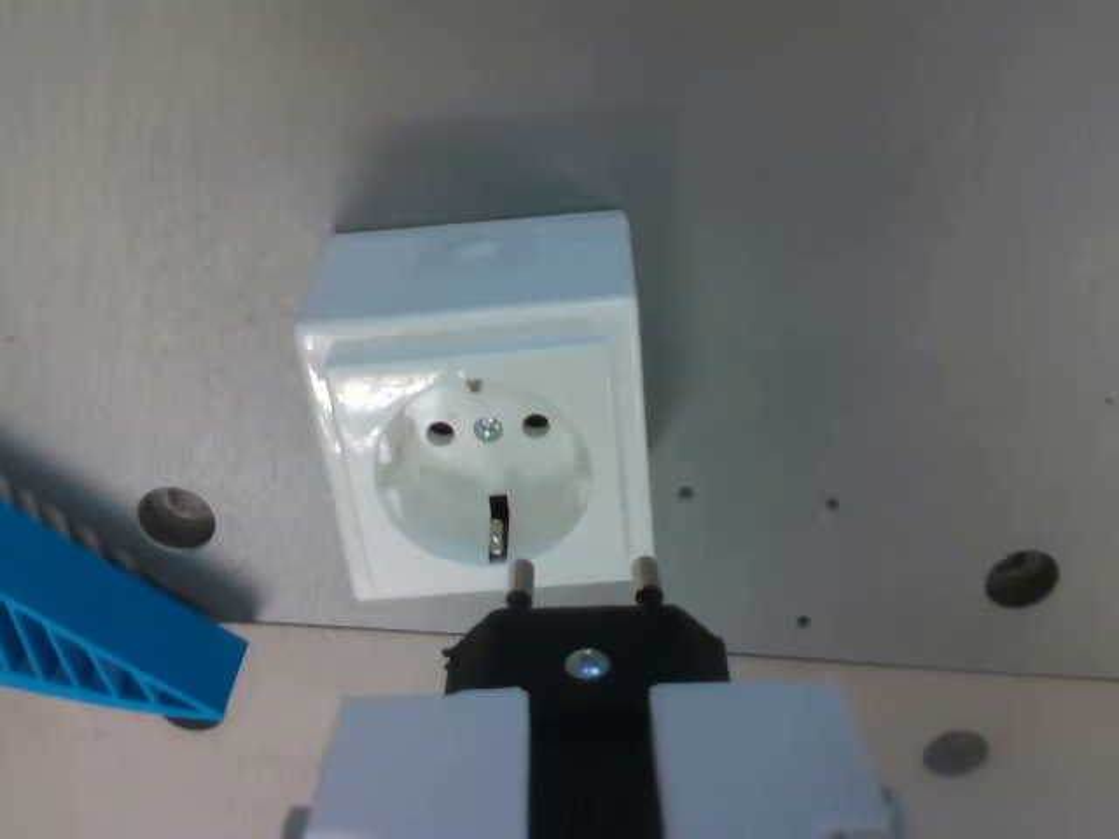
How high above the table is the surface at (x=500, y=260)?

2.2cm

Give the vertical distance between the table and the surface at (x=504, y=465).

3.3cm

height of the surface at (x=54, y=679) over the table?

3.3cm

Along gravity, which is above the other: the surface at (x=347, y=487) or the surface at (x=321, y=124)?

The surface at (x=347, y=487)

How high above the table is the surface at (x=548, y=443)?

3.4cm

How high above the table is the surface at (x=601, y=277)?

3.5cm

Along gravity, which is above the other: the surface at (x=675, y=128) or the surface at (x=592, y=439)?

The surface at (x=592, y=439)

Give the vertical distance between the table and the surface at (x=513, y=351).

4.9cm

